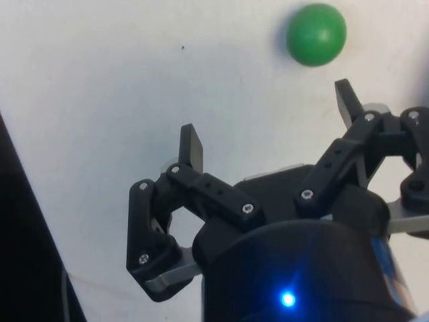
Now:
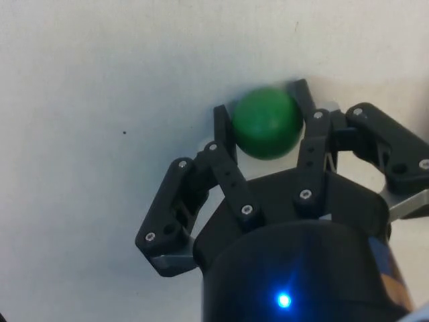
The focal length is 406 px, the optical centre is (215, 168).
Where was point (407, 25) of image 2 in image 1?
out of view
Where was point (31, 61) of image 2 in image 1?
out of view
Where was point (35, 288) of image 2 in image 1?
[83, 201]
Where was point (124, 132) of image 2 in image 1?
[182, 47]
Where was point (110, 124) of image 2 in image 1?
[172, 41]
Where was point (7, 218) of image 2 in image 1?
[71, 128]
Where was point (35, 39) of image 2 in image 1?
out of view
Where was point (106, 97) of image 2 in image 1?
[172, 15]
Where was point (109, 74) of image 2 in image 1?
out of view
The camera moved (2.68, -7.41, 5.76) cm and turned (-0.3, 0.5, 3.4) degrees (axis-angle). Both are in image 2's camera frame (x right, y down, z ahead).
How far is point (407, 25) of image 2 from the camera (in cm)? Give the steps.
In image 1: out of view, so can't triangulate
Estimated depth ≈ 22.9 cm
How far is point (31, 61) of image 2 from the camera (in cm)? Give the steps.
In image 1: out of view, so can't triangulate
Estimated depth ≈ 25.1 cm
